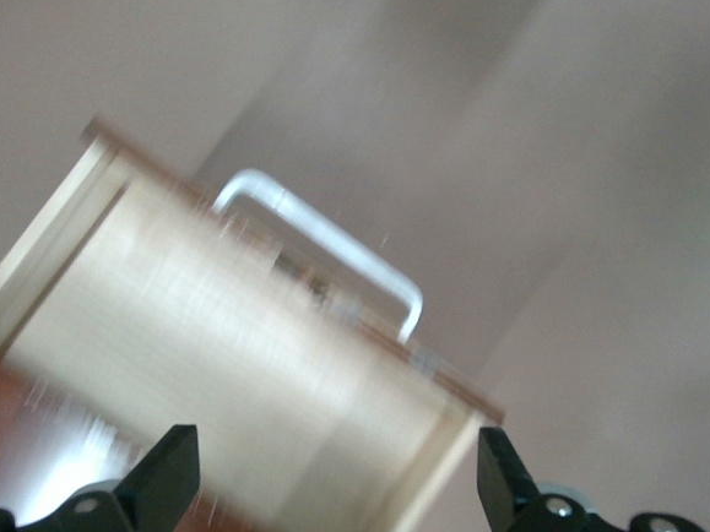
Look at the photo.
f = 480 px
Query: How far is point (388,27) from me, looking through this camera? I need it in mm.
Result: about 483 mm
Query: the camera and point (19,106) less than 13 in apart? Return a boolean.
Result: false
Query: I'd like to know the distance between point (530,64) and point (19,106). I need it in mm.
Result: about 511 mm
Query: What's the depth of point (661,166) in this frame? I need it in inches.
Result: about 19.7 in
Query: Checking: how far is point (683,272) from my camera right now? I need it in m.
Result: about 0.506 m
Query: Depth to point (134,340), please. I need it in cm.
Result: about 36.1 cm
